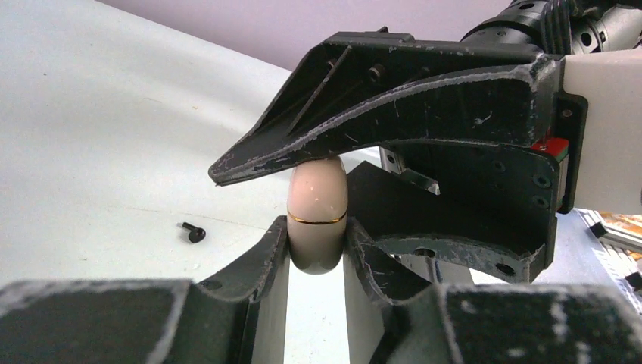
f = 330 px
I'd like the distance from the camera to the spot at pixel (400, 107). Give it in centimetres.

10.0

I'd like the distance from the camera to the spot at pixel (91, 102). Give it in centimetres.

44.4

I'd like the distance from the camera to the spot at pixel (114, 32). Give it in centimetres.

57.5

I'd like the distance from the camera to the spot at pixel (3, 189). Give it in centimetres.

32.3

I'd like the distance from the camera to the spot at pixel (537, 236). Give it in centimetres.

12.1

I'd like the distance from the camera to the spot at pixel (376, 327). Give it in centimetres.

6.4

